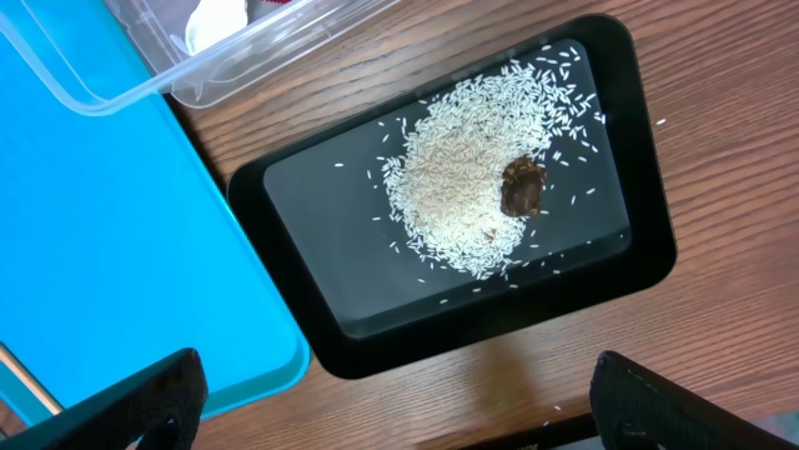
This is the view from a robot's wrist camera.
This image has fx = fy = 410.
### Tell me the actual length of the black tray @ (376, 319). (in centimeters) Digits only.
28.2

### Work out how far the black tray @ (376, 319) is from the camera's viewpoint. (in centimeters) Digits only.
34.9

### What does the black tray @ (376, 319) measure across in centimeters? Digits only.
19.5

